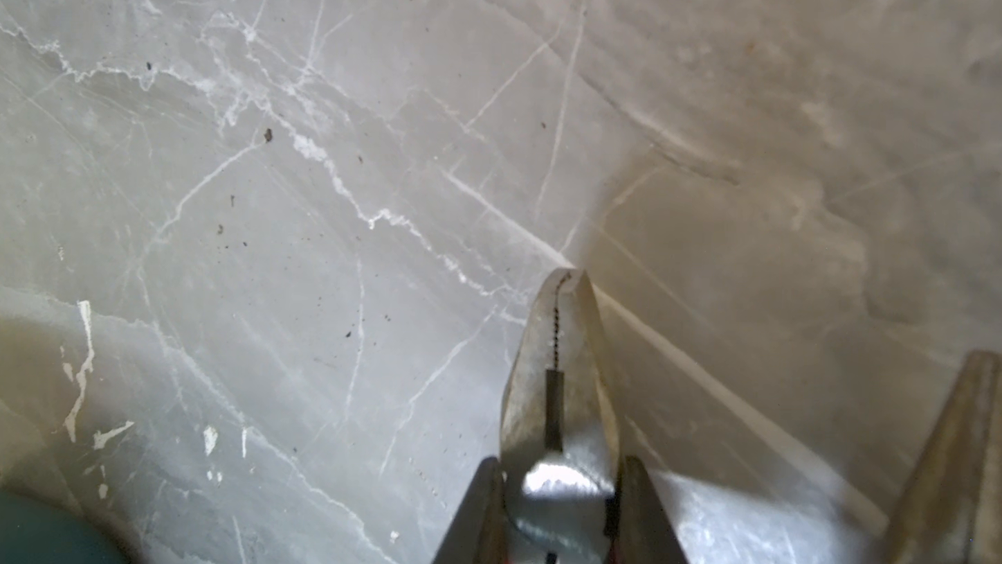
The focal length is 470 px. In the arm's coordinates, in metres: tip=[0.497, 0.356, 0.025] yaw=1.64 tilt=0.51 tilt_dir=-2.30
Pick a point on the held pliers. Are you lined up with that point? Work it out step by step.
Held pliers: pixel (555, 410)
Going straight down, the gripper lands at: (554, 484)
Offset right in the image ≈ 0.005 m
Offset up in the image ≈ 0.022 m
Image right, in the arm's axes = (cos(yaw), sin(yaw)) = (cos(1.64), sin(1.64)) = (-0.069, 0.998)
Image up, in the arm's axes = (-sin(yaw), cos(yaw)) = (-0.998, -0.069)
Move = offset right × image right + offset up × image up = 0.005 × (-0.069, 0.998) + 0.022 × (-0.998, -0.069) = (-0.022, 0.003) m
Target = tip + move = (0.497, 0.356) + (-0.022, 0.003) = (0.475, 0.359) m
Distance to move = √((-0.022)² + 0.003²) = 0.022 m
Lined up (within 0.02 m)? 0.022 ≥ 0.02, so no
